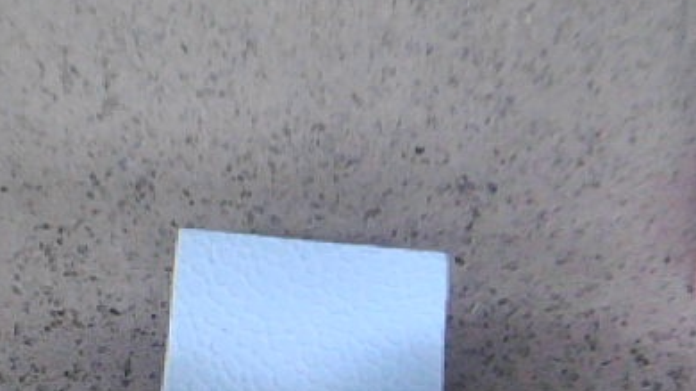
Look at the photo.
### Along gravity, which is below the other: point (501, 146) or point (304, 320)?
point (501, 146)

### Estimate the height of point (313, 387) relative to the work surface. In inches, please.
2.4 in

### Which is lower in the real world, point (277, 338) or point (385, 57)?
point (385, 57)

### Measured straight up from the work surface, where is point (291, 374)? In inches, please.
2.4 in

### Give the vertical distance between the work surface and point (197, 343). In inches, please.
2.4 in

